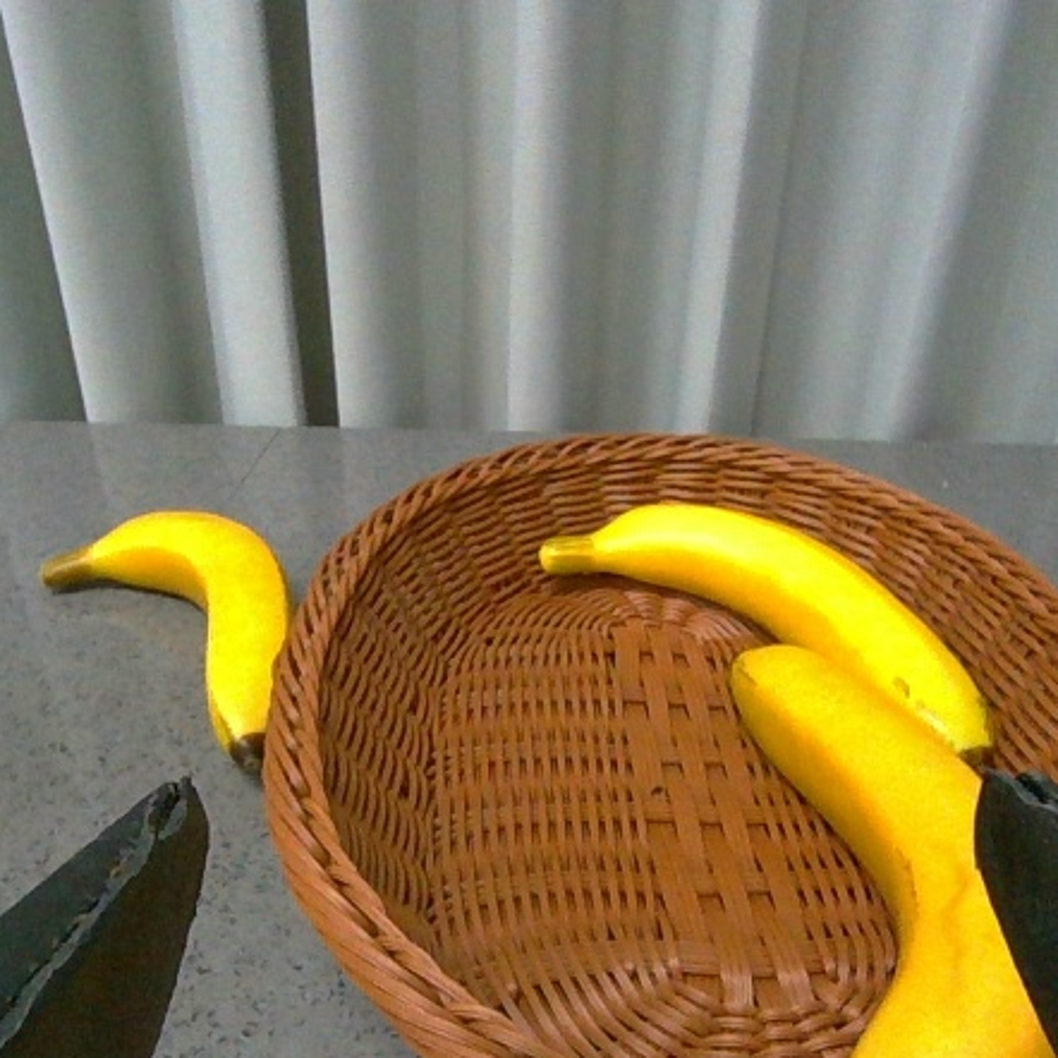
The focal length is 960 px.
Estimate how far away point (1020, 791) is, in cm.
9.3
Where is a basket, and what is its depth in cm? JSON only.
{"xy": [544, 848], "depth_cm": 29.3}
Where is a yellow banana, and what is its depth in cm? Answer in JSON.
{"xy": [752, 563], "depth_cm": 38.6}
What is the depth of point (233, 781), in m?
0.336
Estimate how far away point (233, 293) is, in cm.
61.4
